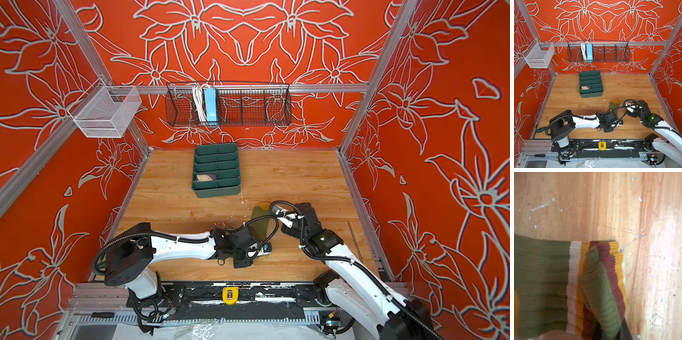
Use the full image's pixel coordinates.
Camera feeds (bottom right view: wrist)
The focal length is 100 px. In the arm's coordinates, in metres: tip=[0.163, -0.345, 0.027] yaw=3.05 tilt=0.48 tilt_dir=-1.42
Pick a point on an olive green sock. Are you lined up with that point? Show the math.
Olive green sock: at (525, 267)
Where the gripper would land: (609, 320)
Offset right in the picture: about -0.096 m
Offset up in the picture: about 0.044 m
Picture right, in the arm's axes = (cos(yaw), sin(yaw)) = (cos(3.05), sin(3.05)) = (-0.996, 0.091)
Picture up, in the arm's axes = (-sin(yaw), cos(yaw)) = (-0.091, -0.996)
Move = offset right * picture right + offset up * picture up = -0.096 * (-0.996, 0.091) + 0.044 * (-0.091, -0.996) = (0.092, -0.053) m
Goal = tip + move = (0.163, -0.345) + (0.092, -0.053) = (0.255, -0.398) m
Distance to move = sqrt(0.092^2 + (-0.053)^2) = 0.106 m
Lined up (within 0.02 m)? 0.106 >= 0.02, so no
